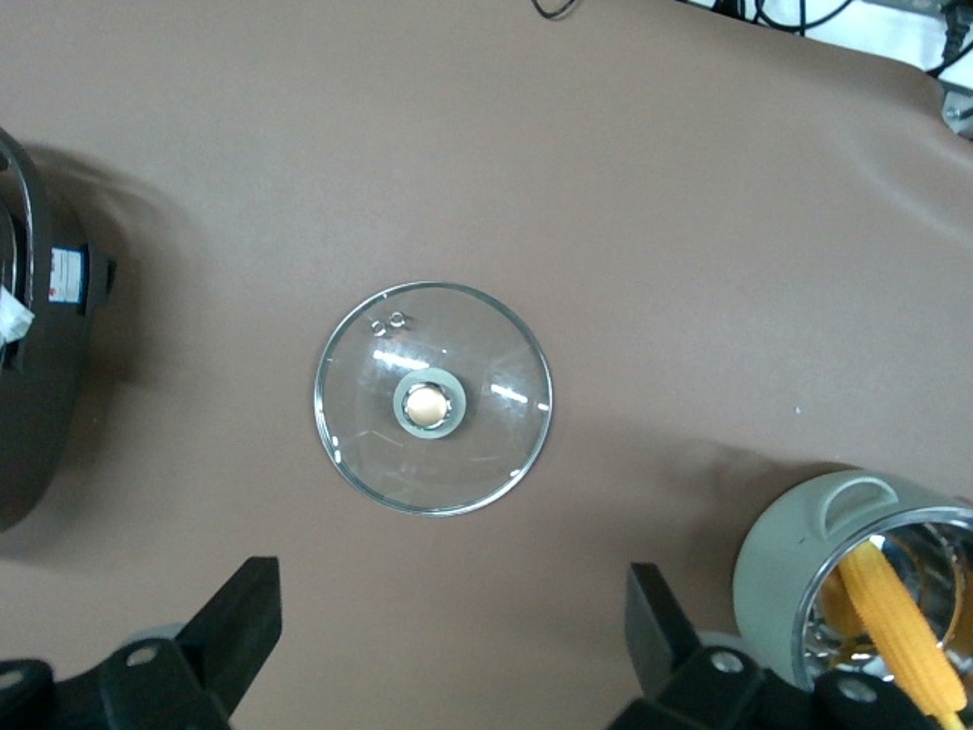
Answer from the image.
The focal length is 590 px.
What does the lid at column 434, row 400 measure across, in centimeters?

It's about 24.2 centimeters across.

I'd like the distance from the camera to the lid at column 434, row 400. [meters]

I'd estimate 0.551 meters.

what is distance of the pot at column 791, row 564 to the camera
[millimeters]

Estimated at 522 millimeters.

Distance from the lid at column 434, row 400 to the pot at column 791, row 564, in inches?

I get 13.9 inches.

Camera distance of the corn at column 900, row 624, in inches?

Maybe 20.7 inches.

